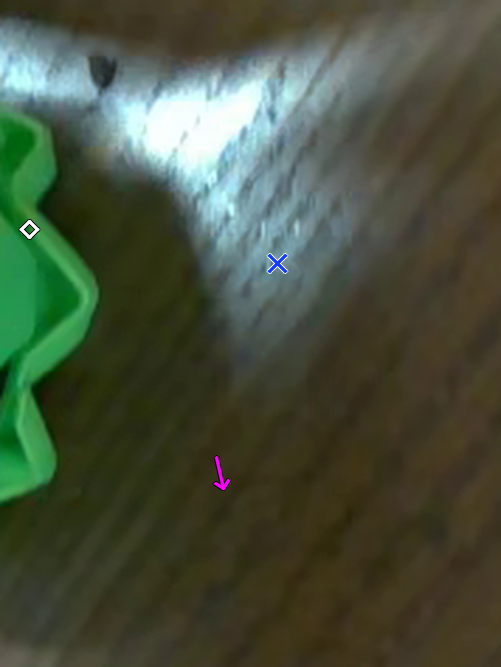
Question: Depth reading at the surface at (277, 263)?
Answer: 7.2 centimetres

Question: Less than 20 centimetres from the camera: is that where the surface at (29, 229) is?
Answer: yep

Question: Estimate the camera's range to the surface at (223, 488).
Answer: 7.3 centimetres

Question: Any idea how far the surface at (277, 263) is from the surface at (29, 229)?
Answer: 2.3 centimetres

